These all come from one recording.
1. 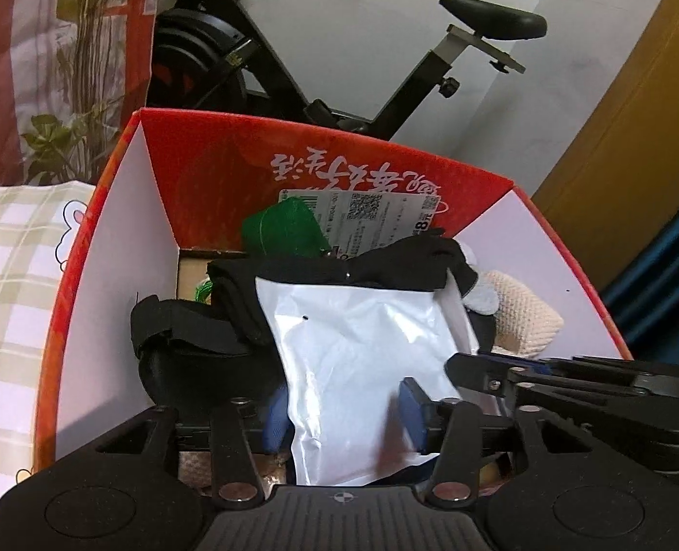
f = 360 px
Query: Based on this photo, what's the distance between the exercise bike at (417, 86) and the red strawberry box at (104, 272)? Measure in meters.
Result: 0.817 m.
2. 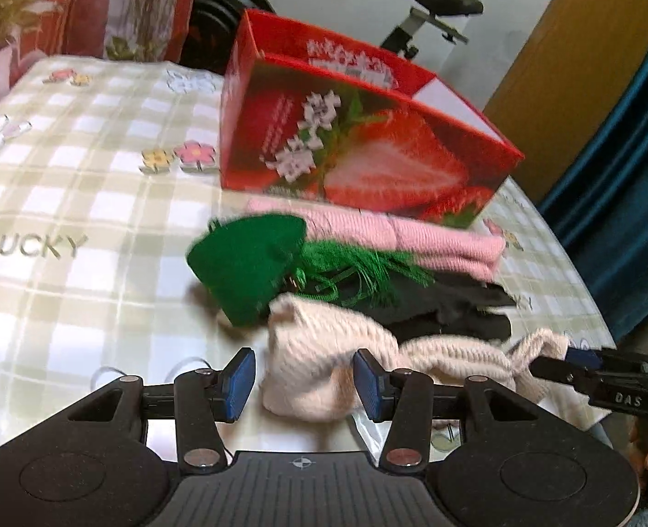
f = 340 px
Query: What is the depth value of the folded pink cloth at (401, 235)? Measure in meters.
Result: 0.305 m.
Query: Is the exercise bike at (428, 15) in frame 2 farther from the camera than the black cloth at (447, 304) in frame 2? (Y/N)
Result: Y.
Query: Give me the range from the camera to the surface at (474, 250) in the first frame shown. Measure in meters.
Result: 0.306 m.
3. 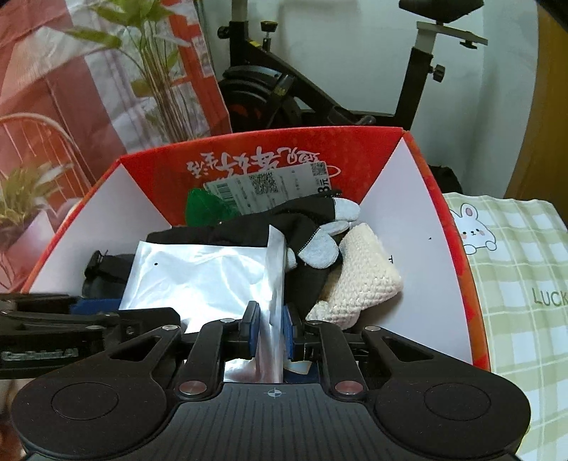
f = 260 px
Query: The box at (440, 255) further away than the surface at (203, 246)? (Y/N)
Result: N.
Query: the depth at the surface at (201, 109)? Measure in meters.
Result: 0.735 m.
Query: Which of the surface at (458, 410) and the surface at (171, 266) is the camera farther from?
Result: The surface at (171, 266).
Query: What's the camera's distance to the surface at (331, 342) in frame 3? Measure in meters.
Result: 0.080 m.
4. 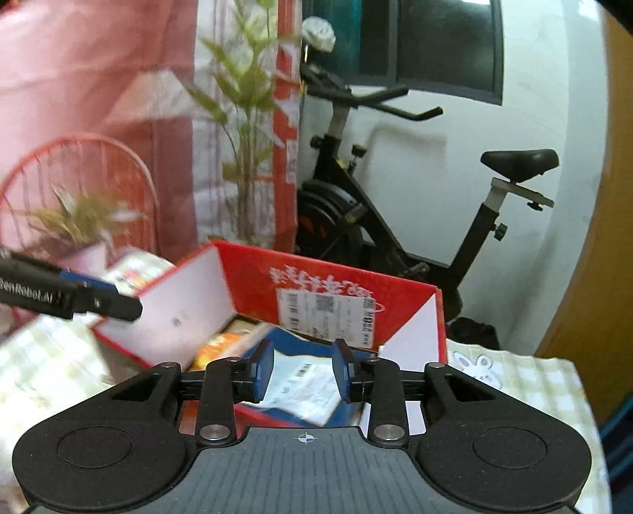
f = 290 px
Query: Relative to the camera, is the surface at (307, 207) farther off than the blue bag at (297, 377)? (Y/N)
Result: Y.
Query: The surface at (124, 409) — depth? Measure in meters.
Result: 0.058 m.
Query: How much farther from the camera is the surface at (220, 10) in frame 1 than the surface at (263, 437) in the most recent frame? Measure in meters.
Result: 0.587 m.
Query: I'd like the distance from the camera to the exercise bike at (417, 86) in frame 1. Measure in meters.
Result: 0.753 m.
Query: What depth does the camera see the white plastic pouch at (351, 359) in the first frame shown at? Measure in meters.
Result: 0.169 m.
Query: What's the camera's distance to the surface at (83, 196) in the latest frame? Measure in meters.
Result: 0.478 m.
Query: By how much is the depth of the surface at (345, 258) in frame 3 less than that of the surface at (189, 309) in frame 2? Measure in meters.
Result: 0.044 m.
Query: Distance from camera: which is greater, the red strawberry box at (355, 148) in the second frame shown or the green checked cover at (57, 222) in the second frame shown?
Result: The red strawberry box.
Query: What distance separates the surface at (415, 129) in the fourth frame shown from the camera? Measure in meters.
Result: 1.011 m.
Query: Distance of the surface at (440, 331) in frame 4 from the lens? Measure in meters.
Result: 0.257 m.
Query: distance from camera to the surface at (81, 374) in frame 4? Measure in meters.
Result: 0.310 m.
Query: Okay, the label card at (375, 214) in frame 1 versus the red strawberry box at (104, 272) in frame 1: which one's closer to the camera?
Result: The red strawberry box.
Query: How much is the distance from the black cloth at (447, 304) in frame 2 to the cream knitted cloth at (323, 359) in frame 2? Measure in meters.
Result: 0.137 m.
